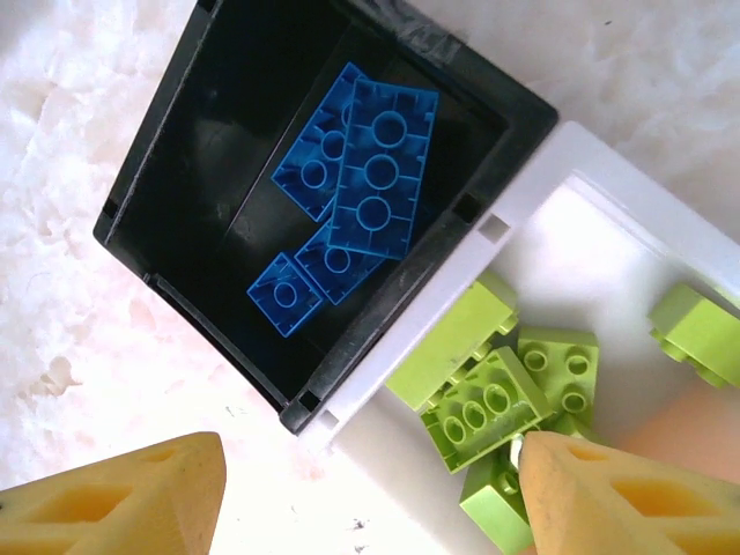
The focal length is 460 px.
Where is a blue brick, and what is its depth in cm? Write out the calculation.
Position in the image: (391, 118)
Opposite edges: (367, 254), (398, 86)
Apparent size = sqrt((398 - 367)^2 + (254 - 86)^2) = 171 px
Real size ≈ 6.4 cm
Distance = focal length * real size / apparent size = 460 * 6.4 / 171 = 17.2 cm
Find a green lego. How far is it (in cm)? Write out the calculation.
Position in the image: (497, 404)
Opposite edges: (465, 378), (503, 443)
Apparent size = sqrt((503 - 465)^2 + (443 - 378)^2) = 75 px
Real size ≈ 3.1 cm
Distance = focal length * real size / apparent size = 460 * 3.1 / 75 = 19.0 cm
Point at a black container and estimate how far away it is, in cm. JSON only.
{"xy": [197, 219], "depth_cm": 22.8}
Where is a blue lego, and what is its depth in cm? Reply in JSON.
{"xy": [306, 174], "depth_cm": 21.1}
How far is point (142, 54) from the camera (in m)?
0.259
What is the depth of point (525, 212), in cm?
12.8
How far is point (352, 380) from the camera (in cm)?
15.8
